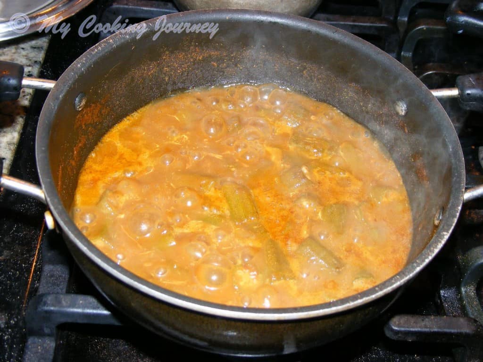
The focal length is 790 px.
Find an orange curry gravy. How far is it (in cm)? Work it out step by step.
Location: (246, 200)
Edges: (79, 180), (410, 217)
Span in pixels = sqrt((410 - 79)**2 + (217 - 180)**2) = 333 px
Real span ~ 20.8 cm
Depth = focal length * real span / span in pixels = 790 * 20.8 / 333 = 49.3 cm
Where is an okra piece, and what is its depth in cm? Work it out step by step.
Location: (319, 254)
Edges: (300, 243), (343, 266)
Span in pixels = sqrt((343 - 300)**2 + (266 - 243)**2) = 49 px
Real span ~ 2.8 cm
Depth = focal length * real span / span in pixels = 790 * 2.8 / 49 = 45.1 cm
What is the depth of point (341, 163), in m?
0.525
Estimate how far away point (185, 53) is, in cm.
53.7
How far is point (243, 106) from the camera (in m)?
0.556
